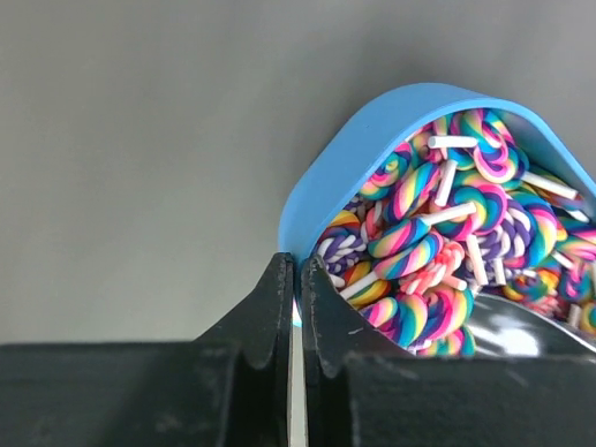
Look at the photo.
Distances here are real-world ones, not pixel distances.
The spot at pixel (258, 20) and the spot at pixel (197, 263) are 9.9 cm apart.
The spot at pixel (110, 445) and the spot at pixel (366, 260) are 14.4 cm apart.
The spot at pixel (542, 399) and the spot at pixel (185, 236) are 16.6 cm apart.
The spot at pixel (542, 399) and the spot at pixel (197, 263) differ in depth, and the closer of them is the spot at pixel (542, 399).
